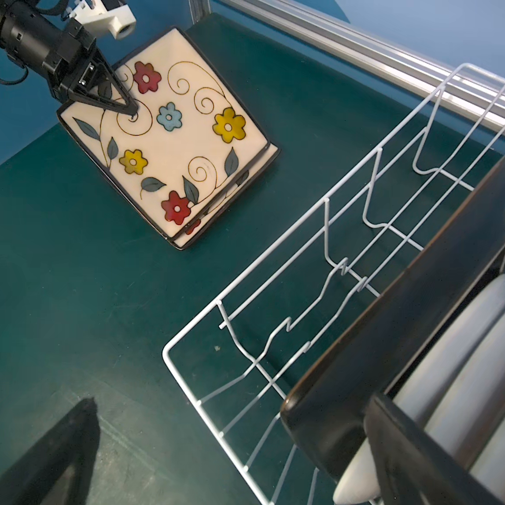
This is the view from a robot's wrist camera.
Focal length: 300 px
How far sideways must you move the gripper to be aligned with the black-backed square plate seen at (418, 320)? right: 10.2 cm
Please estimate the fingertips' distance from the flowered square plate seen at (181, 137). 37.8 cm
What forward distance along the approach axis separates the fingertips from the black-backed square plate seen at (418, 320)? 5.8 cm
